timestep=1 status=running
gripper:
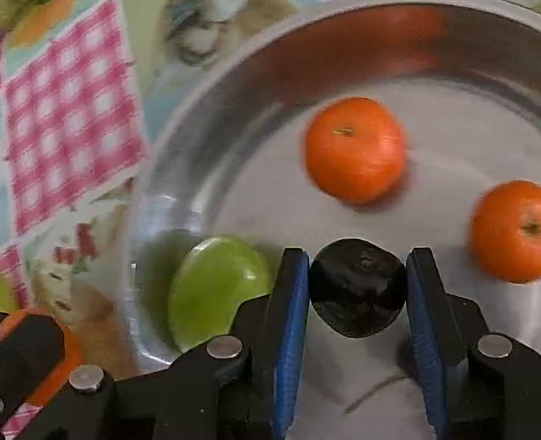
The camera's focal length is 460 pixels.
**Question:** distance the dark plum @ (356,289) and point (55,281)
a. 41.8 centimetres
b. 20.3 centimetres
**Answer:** b. 20.3 centimetres

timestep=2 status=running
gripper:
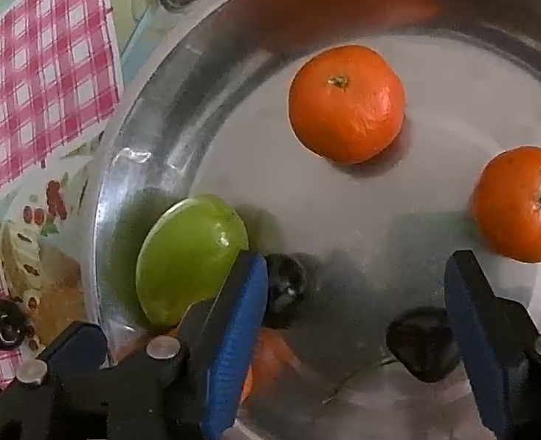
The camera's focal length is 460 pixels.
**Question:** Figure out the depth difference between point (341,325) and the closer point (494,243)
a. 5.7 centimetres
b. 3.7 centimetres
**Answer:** b. 3.7 centimetres

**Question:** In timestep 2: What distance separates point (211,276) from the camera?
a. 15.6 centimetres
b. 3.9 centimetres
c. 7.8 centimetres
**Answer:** a. 15.6 centimetres

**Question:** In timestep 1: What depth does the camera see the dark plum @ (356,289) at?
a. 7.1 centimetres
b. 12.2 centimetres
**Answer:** b. 12.2 centimetres

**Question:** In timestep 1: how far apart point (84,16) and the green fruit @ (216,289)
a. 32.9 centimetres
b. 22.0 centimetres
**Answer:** b. 22.0 centimetres

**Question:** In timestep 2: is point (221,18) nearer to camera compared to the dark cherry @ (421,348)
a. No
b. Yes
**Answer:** a. No

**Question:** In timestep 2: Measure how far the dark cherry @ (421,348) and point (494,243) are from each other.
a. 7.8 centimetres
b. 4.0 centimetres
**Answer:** b. 4.0 centimetres

